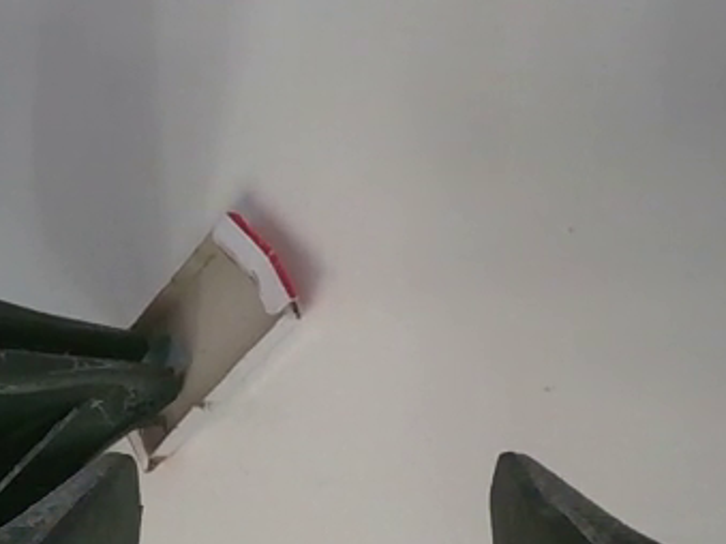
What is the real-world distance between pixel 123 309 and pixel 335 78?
0.102 meters

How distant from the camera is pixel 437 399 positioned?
0.790ft

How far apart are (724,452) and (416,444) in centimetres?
7.6

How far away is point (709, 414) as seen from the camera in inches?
8.21

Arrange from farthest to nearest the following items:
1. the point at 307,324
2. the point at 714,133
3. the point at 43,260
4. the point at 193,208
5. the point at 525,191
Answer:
the point at 43,260
the point at 193,208
the point at 307,324
the point at 525,191
the point at 714,133

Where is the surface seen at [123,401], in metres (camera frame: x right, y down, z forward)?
(-0.069, 0.037, 0.259)

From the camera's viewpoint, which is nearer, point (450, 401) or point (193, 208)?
point (450, 401)

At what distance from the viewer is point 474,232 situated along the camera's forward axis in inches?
9.49

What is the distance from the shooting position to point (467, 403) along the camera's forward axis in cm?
23.7

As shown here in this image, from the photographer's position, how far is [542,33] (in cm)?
23.8

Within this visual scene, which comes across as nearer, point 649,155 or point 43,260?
point 649,155

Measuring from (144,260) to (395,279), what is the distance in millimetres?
91

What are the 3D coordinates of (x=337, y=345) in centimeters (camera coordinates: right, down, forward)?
(-0.7, 2.1, 25.8)

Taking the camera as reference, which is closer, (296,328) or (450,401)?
(450,401)

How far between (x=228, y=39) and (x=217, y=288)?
0.076m

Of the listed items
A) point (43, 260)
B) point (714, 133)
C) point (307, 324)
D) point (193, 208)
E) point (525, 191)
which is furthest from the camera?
point (43, 260)

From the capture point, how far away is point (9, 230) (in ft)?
1.080

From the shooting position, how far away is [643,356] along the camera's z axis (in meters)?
0.217

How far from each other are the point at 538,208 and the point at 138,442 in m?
0.141

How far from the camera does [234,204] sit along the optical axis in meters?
0.281

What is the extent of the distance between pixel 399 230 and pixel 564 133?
0.049 meters

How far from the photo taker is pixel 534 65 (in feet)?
0.782

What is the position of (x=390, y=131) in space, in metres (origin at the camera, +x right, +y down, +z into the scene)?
(0.007, -0.038, 0.257)
